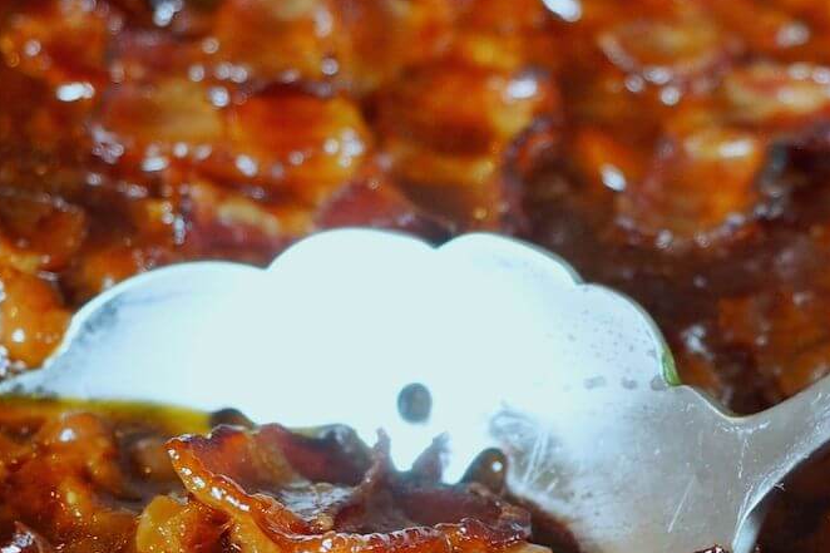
the chopped bacon at x=327, y=502 depth ... 295 millimetres
